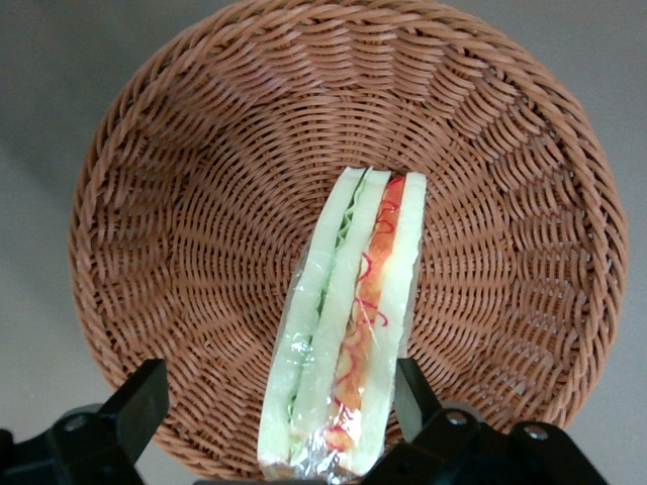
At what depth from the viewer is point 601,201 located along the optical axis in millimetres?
190

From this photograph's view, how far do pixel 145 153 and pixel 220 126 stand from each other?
0.150ft

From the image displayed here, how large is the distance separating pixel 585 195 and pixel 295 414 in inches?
6.60

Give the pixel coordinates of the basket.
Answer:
[330, 179]

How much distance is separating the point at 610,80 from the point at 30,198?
14.75 inches

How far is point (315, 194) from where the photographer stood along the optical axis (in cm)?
24.7

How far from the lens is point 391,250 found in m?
0.183

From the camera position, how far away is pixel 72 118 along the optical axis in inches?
10.06

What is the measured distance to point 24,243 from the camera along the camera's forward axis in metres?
0.275

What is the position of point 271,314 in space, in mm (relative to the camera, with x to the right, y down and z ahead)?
(-37, 45, 263)

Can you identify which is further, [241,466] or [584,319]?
[241,466]

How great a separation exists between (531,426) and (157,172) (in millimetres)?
215

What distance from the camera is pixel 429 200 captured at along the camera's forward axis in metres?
0.236

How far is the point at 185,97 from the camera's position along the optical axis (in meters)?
0.202

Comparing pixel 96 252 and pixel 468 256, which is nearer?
pixel 96 252

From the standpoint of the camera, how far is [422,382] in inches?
5.03

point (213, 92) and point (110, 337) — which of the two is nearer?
point (213, 92)

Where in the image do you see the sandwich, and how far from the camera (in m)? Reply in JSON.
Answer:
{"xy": [344, 333], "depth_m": 0.165}

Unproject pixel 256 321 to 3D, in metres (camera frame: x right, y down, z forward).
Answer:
(-0.047, 0.050, 0.265)
